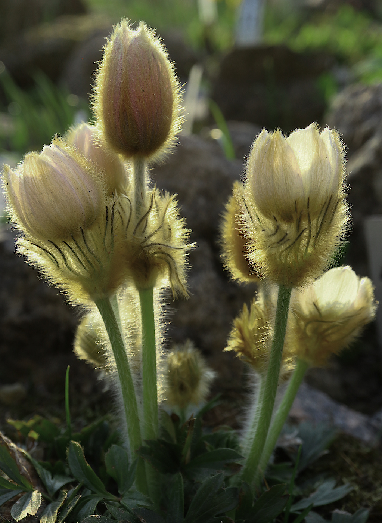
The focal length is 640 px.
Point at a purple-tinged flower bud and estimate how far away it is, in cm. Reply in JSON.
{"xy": [137, 93], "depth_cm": 17.1}
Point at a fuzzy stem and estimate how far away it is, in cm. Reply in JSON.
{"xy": [149, 385], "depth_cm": 19.1}
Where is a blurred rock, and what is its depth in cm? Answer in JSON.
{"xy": [272, 86], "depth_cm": 72.5}
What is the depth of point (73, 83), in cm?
89.5
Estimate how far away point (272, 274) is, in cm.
17.5
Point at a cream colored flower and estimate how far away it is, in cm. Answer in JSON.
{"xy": [294, 204], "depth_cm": 16.4}
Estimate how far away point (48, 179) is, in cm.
16.5
